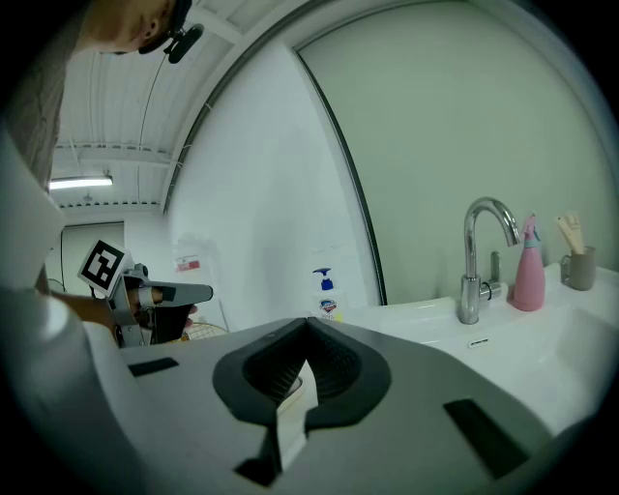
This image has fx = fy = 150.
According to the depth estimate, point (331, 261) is 45.7 cm from the camera.
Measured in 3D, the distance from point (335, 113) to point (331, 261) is 69.3 cm.
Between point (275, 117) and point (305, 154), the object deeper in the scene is point (275, 117).
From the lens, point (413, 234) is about 44.7 cm away.
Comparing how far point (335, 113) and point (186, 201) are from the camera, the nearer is point (335, 113).
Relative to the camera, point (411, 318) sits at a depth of 31.7 cm.
